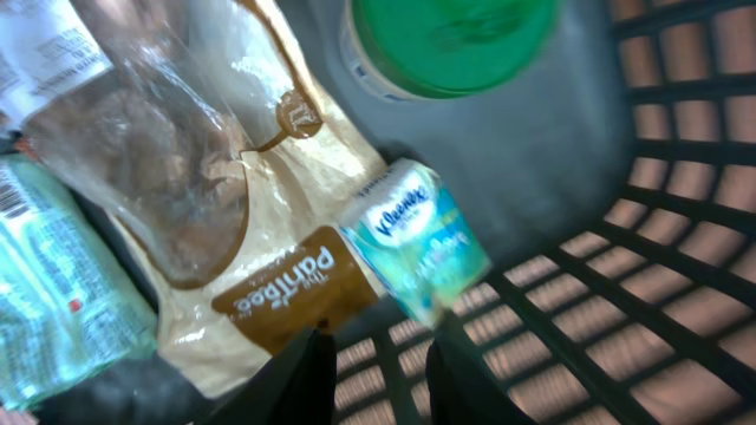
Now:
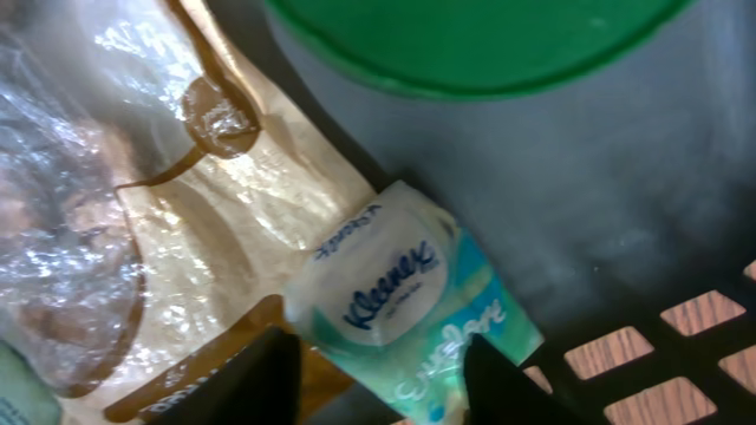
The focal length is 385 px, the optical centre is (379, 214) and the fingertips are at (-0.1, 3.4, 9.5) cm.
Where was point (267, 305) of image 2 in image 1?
[320, 232]
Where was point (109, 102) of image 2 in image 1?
[233, 102]
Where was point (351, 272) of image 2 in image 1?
[381, 201]
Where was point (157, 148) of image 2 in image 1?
[260, 130]
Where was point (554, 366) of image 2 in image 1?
[499, 282]
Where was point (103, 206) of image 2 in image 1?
[226, 163]
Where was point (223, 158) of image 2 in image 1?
[298, 139]
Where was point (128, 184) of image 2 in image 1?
[246, 149]
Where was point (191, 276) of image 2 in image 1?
[278, 210]
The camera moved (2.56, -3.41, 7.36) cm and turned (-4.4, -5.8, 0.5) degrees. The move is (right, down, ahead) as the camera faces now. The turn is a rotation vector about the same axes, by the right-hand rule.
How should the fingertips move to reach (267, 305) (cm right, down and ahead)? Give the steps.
Same point in image 1: (320, 232)
Lens distortion: small
Corrected for the turn = (320, 232) rotated by (4.4, 5.8, -0.5) degrees = (359, 203)
Parallax in y = 203 - 305 = -102 px
Pixels from centre = 203 - 214 = -11 px
Depth = (focal length * move down - pixels from centre * move ahead) / parallax = (385 * (-3.41) - (-11) * 7.36) / (-102) = (-1312.85 - (-80.96)) / (-102) = -1231.89 / (-102) = 12.1 cm
Right of the camera = (x - centre x) * depth / focal length = (267 - 379) * 12.1 / 385 = -3.5 cm
Down from the camera = (y - centre y) * depth / focal length = (305 - 214) * 12.1 / 385 = 2.9 cm
Offset = (right, down, depth) - fingertips = (-3.5, 2.9, 12.1) - (-0.1, 3.4, 9.5) = (-3.4, -0.5, 2.6) cm
Between the fingers? no
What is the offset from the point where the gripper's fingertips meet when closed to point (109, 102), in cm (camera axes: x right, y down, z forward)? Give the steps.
Same point in image 1: (233, 102)
Lens distortion: small
Corrected for the turn = (233, 102) rotated by (4.4, 5.8, -0.5) degrees = (272, 75)
Parallax in x = 272 - 109 = 163 px
Pixels from centre = 272 - 379 = -107 px
Depth = (focal length * move right - pixels from centre * move ahead) / parallax = (385 * 2.56 - (-107) * 7.36) / 163 = (985.6 - (-787.52)) / 163 = 1773.12 / 163 = 10.9 cm
Right of the camera ≈ -7.8 cm
Down from the camera ≈ -3.2 cm
Offset = (right, down, depth) - fingertips = (-7.8, -3.2, 10.9) - (-0.1, 3.4, 9.5) = (-7.7, -6.6, 1.4) cm
Between the fingers? no
